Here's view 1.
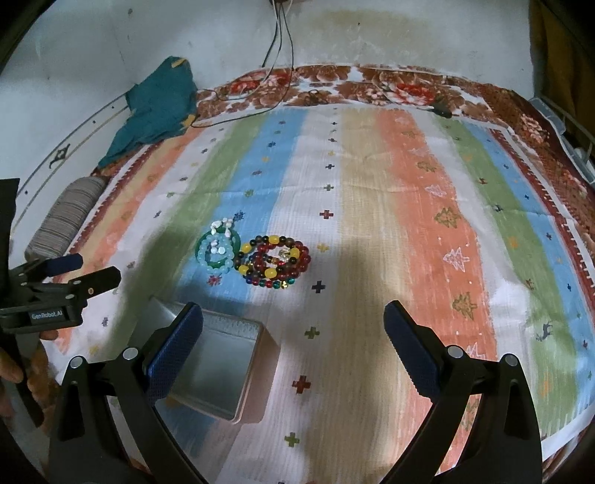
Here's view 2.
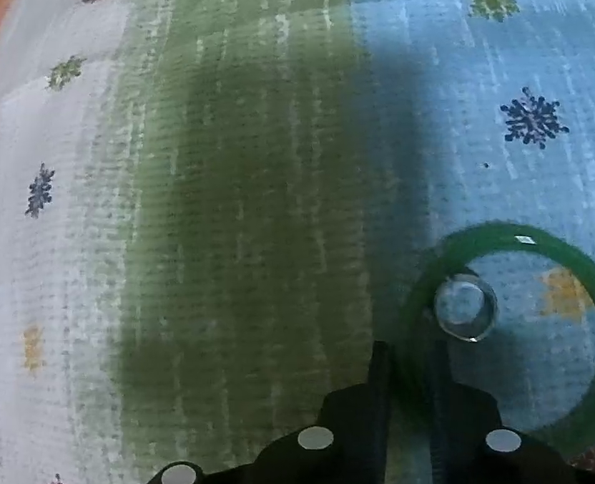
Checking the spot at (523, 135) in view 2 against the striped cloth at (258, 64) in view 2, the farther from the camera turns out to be the striped cloth at (258, 64) in view 2.
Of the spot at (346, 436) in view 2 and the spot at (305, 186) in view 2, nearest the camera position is the spot at (346, 436) in view 2.
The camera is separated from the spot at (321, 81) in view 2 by 0.148 m.
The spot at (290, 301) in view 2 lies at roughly 0.128 m from the camera.
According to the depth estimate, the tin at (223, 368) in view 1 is 0.215 m from the camera.
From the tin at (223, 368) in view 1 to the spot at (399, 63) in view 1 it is 1.091 m.
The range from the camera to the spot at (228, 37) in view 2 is 0.162 m.
